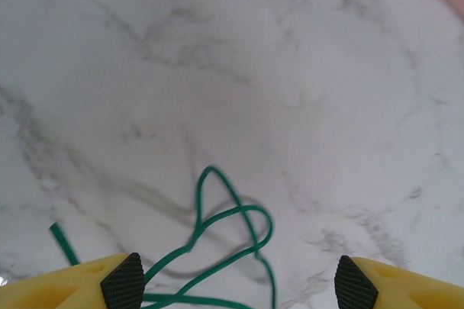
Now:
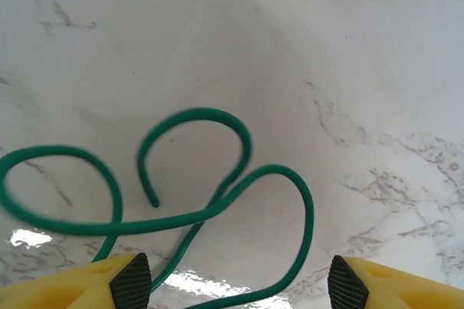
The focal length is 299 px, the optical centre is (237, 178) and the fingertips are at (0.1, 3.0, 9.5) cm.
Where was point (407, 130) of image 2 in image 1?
[345, 204]
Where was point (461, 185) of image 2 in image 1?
[381, 241]
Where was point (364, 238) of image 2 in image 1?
[317, 278]
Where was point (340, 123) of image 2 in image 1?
[303, 199]
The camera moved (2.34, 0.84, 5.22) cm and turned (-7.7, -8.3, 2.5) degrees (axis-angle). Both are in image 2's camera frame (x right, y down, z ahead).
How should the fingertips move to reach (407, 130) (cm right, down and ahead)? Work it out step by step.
Same point in image 1: (345, 204)
Lens distortion: small
With the camera's turn undone = (345, 204) rotated by (7.7, 8.3, -2.5) degrees = (397, 158)
Parallax in y = 158 - 130 = 28 px
Pixels from centre = 158 - 178 = -20 px
Depth = (focal length * move down - pixels from centre * move ahead) / parallax = (299 * 0.84 - (-20) * 5.22) / 28 = (251.16 - (-104.4)) / 28 = 355.56 / 28 = 12.7 cm
Right of the camera = (x - centre x) * depth / focal length = (407 - 237) * 12.7 / 299 = 7.2 cm
Down from the camera = (y - centre y) * depth / focal length = (130 - 178) * 12.7 / 299 = -2.0 cm
Offset = (right, down, depth) - fingertips = (7.2, -2.0, 12.7) - (0.1, 3.0, 9.5) = (7.1, -5.0, 3.2) cm
Is that point where the fingertips would close? no
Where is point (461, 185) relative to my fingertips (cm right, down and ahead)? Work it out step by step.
Same point in image 1: (381, 241)
Lens distortion: small
With the camera's turn undone = (381, 241) rotated by (7.7, 8.3, -2.5) degrees = (437, 196)
Parallax in x = 437 - 461 = -24 px
Pixels from centre = 437 - 237 = 200 px
Depth = (focal length * move right - pixels from centre * move ahead) / parallax = (299 * 2.34 - 200 * 5.22) / (-24) = (699.66 - 1044) / (-24) = -344.34 / (-24) = 14.3 cm
Right of the camera ≈ 10.9 cm
Down from the camera ≈ 0.3 cm
Offset = (right, down, depth) - fingertips = (10.9, 0.3, 14.3) - (0.1, 3.0, 9.5) = (10.8, -2.7, 4.8) cm
Is that point where the fingertips would close? no
